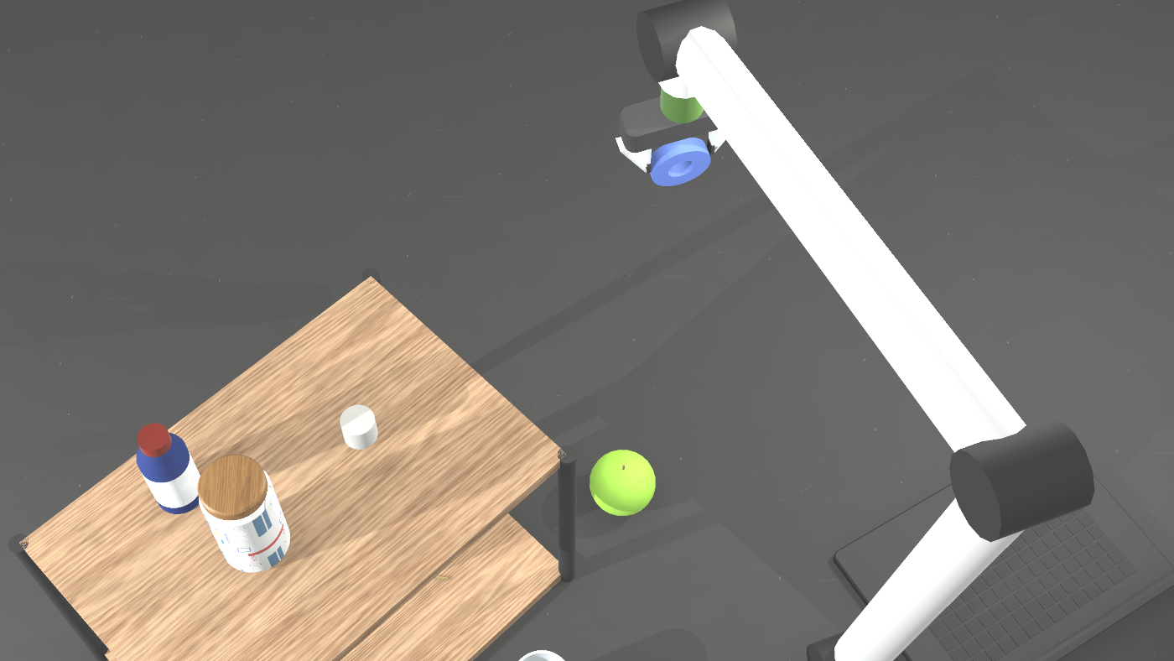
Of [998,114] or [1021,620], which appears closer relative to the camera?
[1021,620]

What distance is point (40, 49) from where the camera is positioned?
225.6cm

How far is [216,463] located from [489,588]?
0.498 metres

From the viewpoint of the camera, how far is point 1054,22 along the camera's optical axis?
7.580ft

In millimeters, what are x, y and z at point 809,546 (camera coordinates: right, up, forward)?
(275, -267, 1836)

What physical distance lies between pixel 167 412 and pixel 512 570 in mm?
507

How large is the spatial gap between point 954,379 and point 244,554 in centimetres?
69.4

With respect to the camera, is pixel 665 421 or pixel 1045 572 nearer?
pixel 1045 572

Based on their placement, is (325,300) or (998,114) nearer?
(325,300)

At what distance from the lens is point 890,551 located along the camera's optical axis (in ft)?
5.975

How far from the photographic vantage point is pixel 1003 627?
1.770 meters

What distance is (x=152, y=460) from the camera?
1.420m

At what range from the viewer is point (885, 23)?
2.305 metres

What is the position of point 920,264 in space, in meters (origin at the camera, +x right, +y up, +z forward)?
(0.463, 0.092, 2.064)

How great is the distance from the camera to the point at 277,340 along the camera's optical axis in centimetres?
198.6

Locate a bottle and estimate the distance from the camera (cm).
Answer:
[168, 469], 142.9 cm

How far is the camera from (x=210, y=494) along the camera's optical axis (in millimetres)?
1366

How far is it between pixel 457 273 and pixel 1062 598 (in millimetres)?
890
